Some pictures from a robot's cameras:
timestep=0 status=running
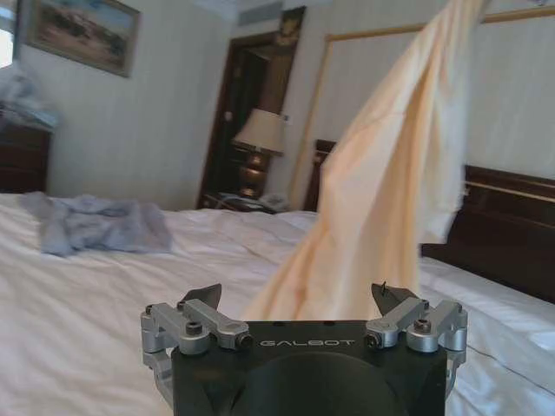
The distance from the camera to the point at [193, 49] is 3.6 m.
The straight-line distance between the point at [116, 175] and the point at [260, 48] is 1.9 m.
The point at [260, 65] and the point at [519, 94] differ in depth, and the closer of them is the point at [519, 94].
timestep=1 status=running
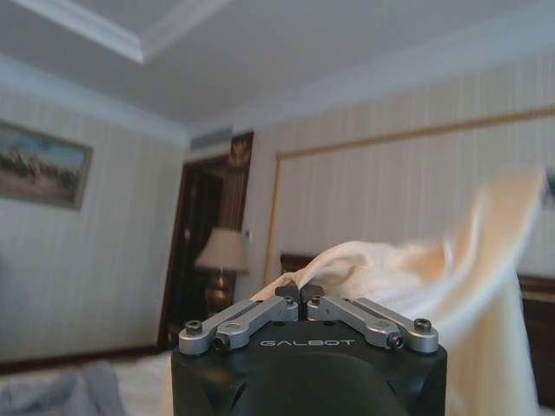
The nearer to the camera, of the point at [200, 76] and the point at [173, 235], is the point at [200, 76].
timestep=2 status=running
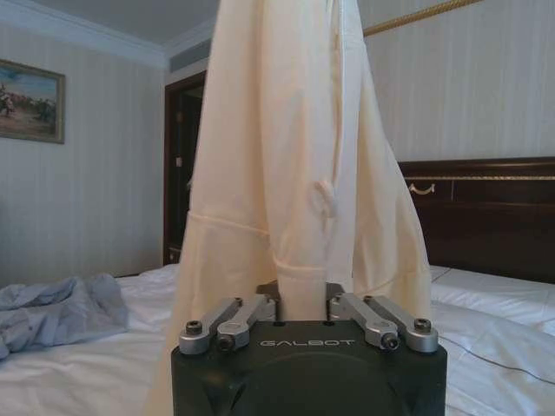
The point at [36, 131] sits 2.9 m from the camera.
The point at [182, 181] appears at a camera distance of 3.7 m.
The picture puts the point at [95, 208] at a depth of 3.3 m.
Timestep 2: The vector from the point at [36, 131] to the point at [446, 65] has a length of 3.1 m.
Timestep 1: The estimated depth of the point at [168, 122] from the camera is 3.7 m.
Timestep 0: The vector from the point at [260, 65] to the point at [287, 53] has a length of 0.9 m.
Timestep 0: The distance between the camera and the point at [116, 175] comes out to 3.4 m.
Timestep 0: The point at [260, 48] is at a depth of 3.5 m.
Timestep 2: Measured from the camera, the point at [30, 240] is 2.9 m away.
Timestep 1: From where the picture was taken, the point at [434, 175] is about 1.9 m away.
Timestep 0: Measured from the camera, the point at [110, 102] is 3.2 m away.
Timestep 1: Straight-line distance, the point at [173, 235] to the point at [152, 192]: 0.5 m.
